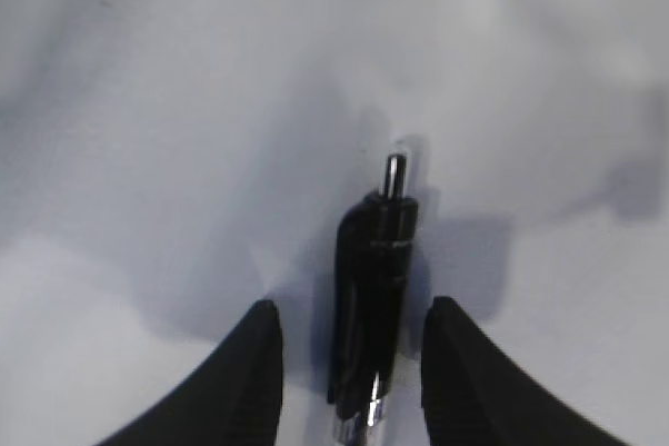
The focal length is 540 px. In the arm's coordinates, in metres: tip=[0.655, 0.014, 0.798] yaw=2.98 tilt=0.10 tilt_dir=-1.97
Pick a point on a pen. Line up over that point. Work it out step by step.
Pen: at (372, 277)
Where the gripper would land: (349, 314)
Error right in the picture ≈ 0.005 m
Error up in the picture ≈ 0.013 m
Picture right, in the arm's axes = (cos(yaw), sin(yaw)) = (cos(2.98), sin(2.98)) = (-0.987, 0.161)
Picture up, in the arm's axes = (-sin(yaw), cos(yaw)) = (-0.161, -0.987)
Move = error right × picture right + error up × picture up = 0.005 × (-0.987, 0.161) + 0.013 × (-0.161, -0.987) = (-0.007, -0.012) m
Target = tip + move = (0.655, 0.014) + (-0.007, -0.012) = (0.648, 0.002) m
Length of the move = √((-0.007)² + (-0.012)²) = 0.014 m
Lined up already (within 0.02 m)? 0.014 < 0.02, so yes
